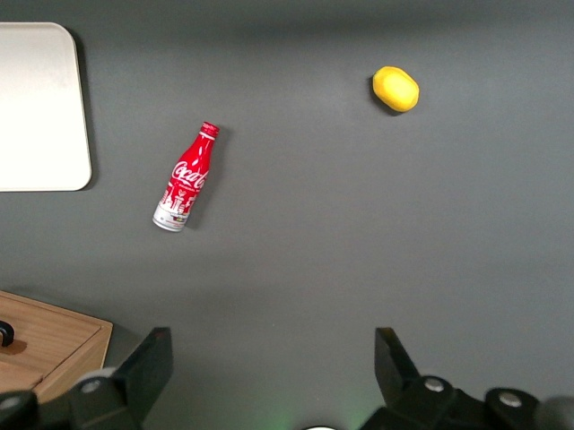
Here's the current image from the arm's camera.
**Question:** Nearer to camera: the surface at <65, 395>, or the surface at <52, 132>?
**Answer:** The surface at <65, 395>.

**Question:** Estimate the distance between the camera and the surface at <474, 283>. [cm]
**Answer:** 63.1 cm.

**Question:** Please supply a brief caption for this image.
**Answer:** Cola bottle and lemon before a robotic gripper

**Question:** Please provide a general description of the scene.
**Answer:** A red and white Coca-Cola bottle and a yellow lemon lie apart on a plain grey surface. A white, round-cornered flat object is partly visible at the upper left, and part of a wooden box-like piece of furniture with a black knob is at the lower left. Two dark gripper fingers extend into view along the bottom edge.

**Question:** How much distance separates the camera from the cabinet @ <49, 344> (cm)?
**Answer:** 55.1 cm.

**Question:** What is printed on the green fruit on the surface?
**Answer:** The fruit is yellow rather than green, and no printing is visible on it.

